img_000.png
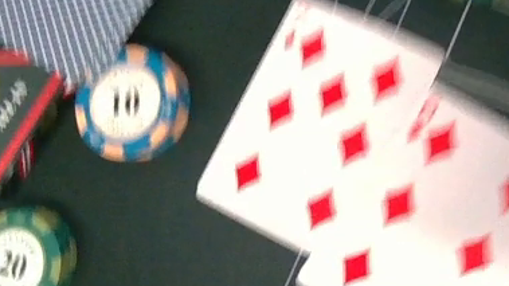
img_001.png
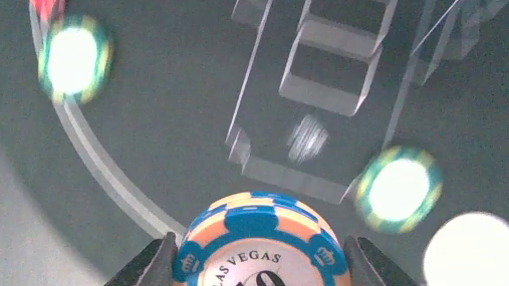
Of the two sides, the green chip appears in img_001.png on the right.
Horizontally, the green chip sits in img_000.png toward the left.
